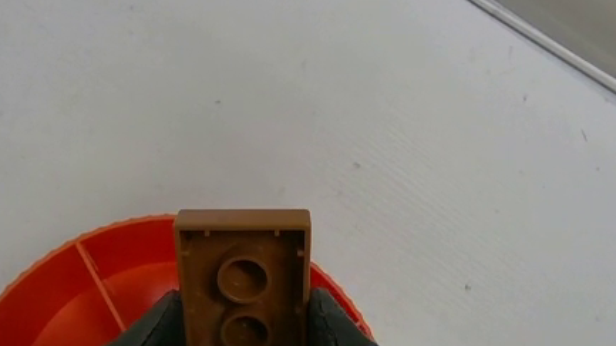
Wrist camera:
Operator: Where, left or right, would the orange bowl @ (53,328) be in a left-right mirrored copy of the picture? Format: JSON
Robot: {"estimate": "right"}
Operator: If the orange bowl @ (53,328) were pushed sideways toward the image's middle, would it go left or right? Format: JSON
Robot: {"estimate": "right"}
